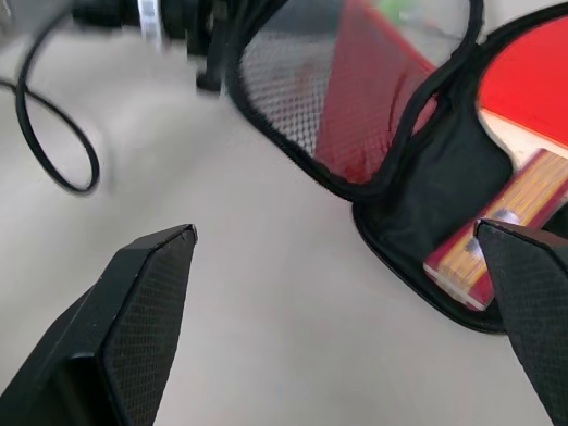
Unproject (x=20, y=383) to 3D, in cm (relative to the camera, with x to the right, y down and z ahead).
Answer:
(-3.5, 2.3, 5.8)

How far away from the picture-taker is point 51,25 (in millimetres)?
225

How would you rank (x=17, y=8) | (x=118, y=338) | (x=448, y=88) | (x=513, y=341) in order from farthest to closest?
(x=448, y=88)
(x=17, y=8)
(x=513, y=341)
(x=118, y=338)

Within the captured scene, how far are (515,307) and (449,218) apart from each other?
0.161m

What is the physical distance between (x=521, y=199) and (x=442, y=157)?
0.051 meters

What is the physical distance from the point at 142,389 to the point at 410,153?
0.764 ft

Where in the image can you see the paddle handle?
(502, 220)

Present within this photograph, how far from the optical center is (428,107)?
0.936 feet

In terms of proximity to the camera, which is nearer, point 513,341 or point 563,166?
point 513,341

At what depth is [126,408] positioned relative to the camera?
0.067 metres

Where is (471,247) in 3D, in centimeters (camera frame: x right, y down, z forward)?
(9.9, 1.8, 22.3)

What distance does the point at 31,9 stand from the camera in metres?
0.209

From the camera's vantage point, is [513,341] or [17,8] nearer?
[513,341]

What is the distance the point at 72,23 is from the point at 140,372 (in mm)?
232

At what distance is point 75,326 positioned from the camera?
6.4 cm

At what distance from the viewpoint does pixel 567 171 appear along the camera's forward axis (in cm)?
24.2

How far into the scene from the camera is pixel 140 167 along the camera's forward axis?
1.007 ft

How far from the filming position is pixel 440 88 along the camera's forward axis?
11.45 inches
